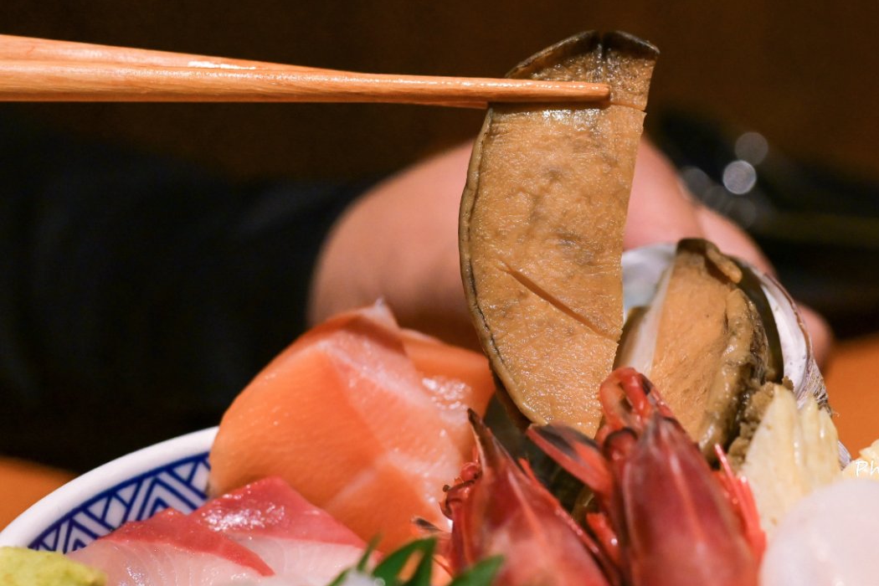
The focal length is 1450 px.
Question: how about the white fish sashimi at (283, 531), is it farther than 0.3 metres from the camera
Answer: No.

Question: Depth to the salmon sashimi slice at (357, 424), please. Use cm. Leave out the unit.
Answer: 22.7

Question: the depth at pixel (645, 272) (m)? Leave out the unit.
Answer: 0.238

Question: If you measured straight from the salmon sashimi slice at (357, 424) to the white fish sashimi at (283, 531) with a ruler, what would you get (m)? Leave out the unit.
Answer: 0.022

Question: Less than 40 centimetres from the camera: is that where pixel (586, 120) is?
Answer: Yes.

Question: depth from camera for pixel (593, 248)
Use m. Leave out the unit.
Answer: 0.216

